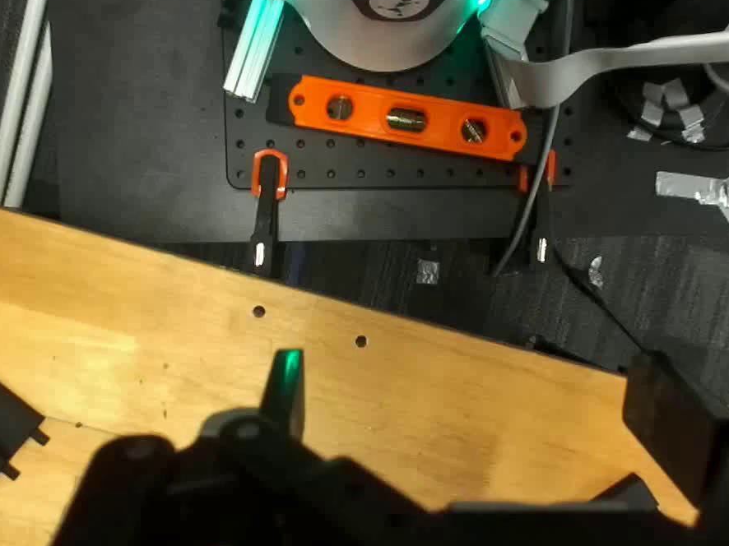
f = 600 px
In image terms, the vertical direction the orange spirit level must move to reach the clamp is down.
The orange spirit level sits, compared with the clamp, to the right in the photo.
